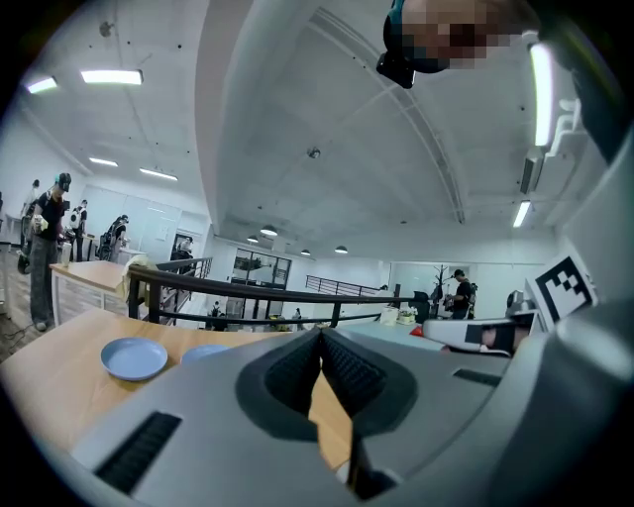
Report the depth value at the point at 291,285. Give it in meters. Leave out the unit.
6.69
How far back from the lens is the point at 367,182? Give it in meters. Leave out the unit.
3.30
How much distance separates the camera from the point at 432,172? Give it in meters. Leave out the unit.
2.43
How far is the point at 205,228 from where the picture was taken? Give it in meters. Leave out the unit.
4.16
